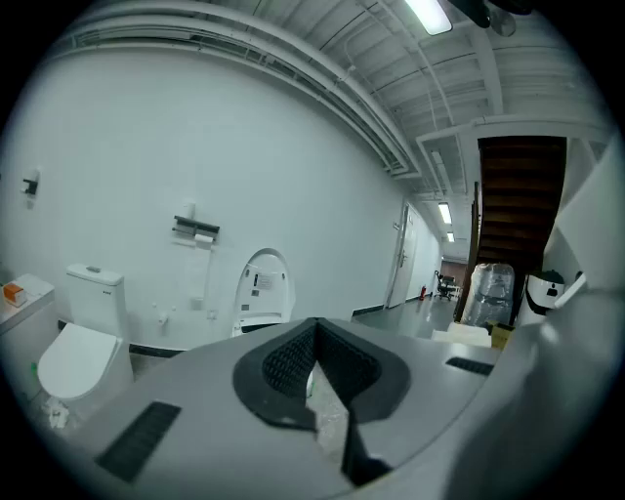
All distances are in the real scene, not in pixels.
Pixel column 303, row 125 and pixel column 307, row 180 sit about 1.9 ft from each other.
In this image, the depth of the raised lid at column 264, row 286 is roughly 3.1 ft.
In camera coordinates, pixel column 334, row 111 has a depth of 4.0 ft.
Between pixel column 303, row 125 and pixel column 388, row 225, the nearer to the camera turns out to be pixel column 303, row 125.
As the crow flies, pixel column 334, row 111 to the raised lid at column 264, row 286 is 5.9 ft.
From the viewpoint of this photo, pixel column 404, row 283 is 9.0 ft away.
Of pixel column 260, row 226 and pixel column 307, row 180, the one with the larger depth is pixel column 307, row 180.
